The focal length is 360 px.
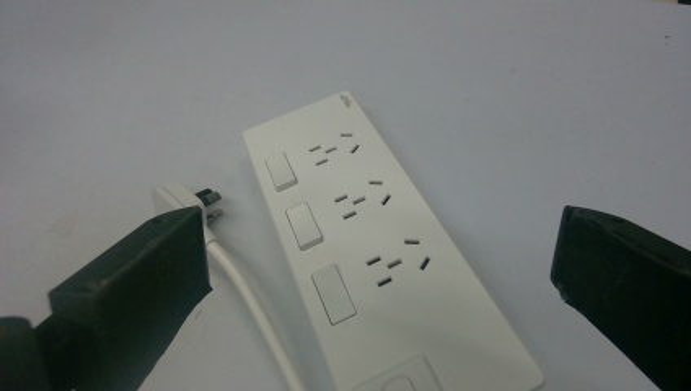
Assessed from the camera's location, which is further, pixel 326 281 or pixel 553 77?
pixel 553 77

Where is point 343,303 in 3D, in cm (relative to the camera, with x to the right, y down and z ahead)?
(-0.1, 5.4, 17.7)

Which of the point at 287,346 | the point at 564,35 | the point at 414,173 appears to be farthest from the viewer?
the point at 564,35

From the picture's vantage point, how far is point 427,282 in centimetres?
17.8

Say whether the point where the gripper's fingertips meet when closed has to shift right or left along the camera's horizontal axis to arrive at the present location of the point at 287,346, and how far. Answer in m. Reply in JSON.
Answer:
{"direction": "left", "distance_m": 0.040}

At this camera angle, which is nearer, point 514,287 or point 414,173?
point 514,287

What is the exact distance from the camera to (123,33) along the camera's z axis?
0.40 m

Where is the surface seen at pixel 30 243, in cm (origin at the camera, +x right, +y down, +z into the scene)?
(-22.3, 3.4, 24.9)

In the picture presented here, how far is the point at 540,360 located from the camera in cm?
17.6

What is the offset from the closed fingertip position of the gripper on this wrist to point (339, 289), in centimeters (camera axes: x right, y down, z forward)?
(-1.1, 4.2, 6.8)

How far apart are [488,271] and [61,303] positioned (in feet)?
0.65

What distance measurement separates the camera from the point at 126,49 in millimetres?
377

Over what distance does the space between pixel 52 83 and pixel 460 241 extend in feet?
1.38

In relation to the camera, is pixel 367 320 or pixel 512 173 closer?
pixel 367 320

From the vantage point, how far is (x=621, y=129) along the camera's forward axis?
245 millimetres

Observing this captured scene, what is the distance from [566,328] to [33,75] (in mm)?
521

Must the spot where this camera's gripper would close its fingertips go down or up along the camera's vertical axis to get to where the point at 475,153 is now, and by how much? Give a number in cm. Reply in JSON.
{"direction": "up", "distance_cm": 3.5}

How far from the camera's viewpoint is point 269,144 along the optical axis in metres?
0.24

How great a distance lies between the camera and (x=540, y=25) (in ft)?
1.04

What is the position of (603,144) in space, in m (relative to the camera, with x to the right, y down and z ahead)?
(0.177, -0.035, 0.240)

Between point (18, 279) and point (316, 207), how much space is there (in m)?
0.21

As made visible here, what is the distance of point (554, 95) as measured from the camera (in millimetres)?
270

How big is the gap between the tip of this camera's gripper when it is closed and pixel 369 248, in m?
0.08

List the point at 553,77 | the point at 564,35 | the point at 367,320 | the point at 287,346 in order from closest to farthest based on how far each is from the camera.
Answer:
the point at 367,320 < the point at 287,346 < the point at 553,77 < the point at 564,35

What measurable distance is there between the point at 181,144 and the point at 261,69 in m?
0.10

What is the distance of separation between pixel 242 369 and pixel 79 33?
43.7 centimetres

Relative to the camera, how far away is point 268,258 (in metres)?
0.22
